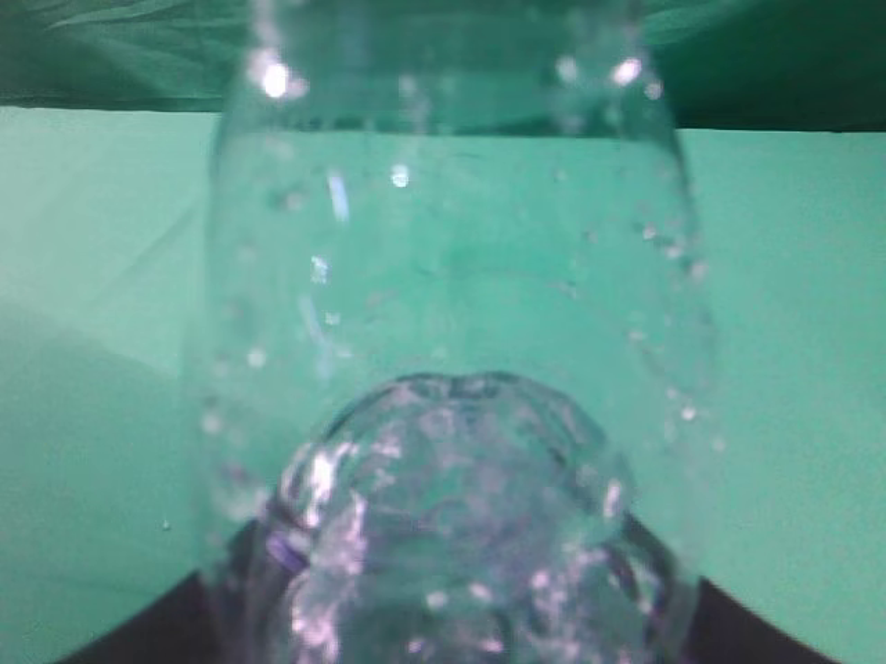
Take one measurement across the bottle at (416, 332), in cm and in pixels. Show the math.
Real size ~ 20.8 cm
Edge pixels: (198, 332), (710, 332)
Size in pixels = 710 - 198 = 512 px
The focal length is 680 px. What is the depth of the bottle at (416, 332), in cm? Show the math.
Depth = focal length * real size / size in pixels = 680 * 20.8 / 512 = 27.6 cm
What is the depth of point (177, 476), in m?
0.224
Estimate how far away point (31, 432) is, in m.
0.247
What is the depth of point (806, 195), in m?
0.339
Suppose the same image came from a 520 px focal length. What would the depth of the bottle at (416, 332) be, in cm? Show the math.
Depth = focal length * real size / size in pixels = 520 * 20.8 / 512 = 21.1 cm
